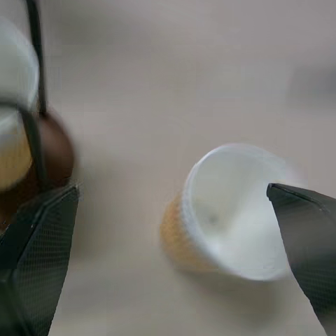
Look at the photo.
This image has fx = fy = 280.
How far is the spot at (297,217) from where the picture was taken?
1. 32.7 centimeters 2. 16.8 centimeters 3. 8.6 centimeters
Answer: 3
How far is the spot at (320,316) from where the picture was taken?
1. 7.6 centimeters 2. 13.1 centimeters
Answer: 1
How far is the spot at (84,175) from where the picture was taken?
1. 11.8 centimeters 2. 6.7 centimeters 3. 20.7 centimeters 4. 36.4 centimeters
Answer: 3
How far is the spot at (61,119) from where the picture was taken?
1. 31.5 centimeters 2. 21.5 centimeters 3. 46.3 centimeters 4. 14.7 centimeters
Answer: 2
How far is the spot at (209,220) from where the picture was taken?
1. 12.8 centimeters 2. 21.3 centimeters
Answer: 2
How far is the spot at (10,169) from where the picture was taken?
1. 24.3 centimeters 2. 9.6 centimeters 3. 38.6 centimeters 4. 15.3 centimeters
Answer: 4
